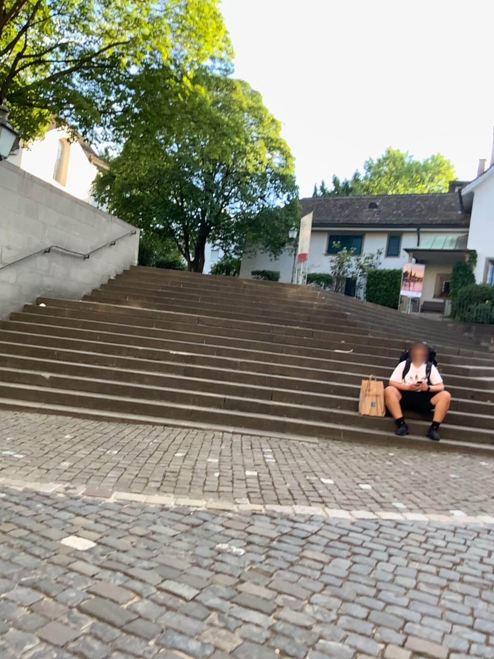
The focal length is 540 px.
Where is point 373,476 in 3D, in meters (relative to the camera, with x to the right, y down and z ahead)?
(1.14, 1.38, 4.88)

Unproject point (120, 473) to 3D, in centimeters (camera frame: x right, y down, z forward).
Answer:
(-99, 119, 429)

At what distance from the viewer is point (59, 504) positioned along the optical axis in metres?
3.51

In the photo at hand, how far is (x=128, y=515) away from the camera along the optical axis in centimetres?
347

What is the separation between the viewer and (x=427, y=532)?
3.65 meters

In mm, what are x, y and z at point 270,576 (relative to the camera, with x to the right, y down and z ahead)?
(123, 1297, 2773)

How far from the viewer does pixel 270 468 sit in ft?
15.9

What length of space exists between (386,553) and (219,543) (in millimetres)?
996

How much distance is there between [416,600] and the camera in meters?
2.67

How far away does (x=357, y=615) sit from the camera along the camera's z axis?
8.06 feet

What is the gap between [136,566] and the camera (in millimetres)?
2752

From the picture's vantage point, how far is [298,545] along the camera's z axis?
3.23m

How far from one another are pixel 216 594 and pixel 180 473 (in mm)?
1976

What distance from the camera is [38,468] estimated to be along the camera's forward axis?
13.8 ft
